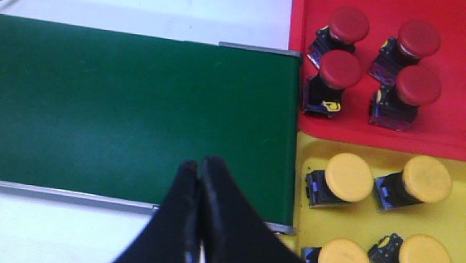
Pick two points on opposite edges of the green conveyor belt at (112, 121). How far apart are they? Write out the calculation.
Real size ~ 14.3 cm
Edge pixels: (102, 194), (125, 34)
Size in the image = sqrt((125 - 102)**2 + (194 - 34)**2) = 162 px
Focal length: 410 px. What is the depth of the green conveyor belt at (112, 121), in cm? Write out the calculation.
Distance from the camera = focal length * real size / size in the image = 410 * 14.3 / 162 = 36.2 cm
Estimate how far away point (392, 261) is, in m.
0.329
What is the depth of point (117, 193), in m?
0.320
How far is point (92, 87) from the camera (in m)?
0.356
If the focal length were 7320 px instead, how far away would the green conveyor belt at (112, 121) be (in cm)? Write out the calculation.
Distance from the camera = focal length * real size / size in the image = 7320 * 14.3 / 162 = 646.1 cm
